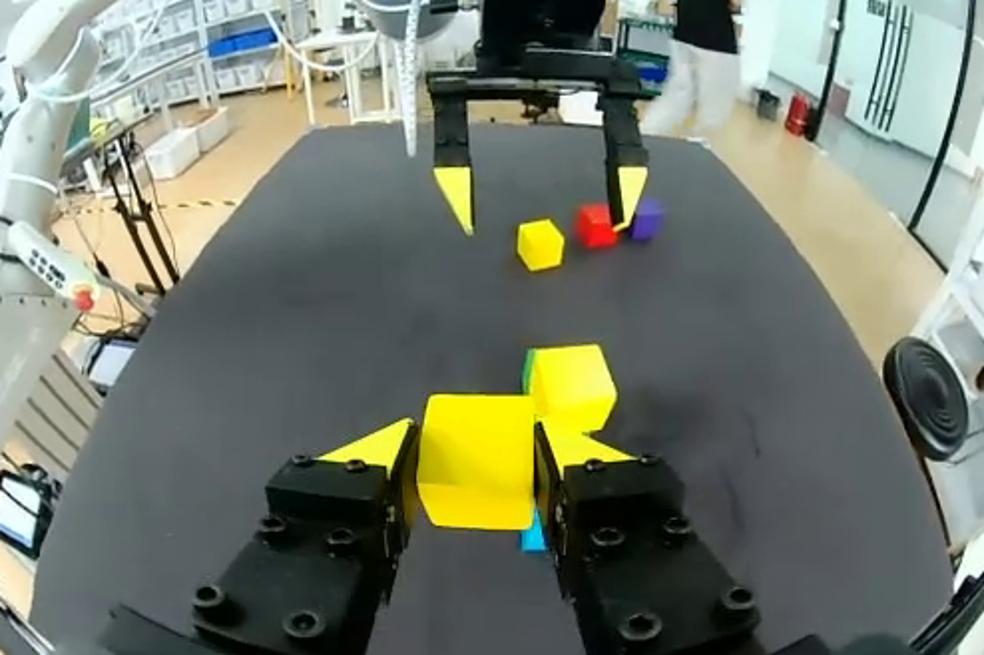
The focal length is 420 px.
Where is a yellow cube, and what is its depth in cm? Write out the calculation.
Position in the image: (542, 241)
Endpoints: (540, 219), (540, 269)
Size in the image = 269 − 219 = 50 px
Actual size ≈ 4.4 cm
Distance from the camera = focal length × actual size / size in the image = 420 × 4.4 / 50 = 37.0 cm
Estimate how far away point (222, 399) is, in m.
0.246
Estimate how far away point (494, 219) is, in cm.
43.0
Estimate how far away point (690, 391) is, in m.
0.267
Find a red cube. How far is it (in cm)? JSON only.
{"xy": [594, 227], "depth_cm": 38.5}
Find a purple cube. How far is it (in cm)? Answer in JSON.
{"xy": [648, 218], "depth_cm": 39.8}
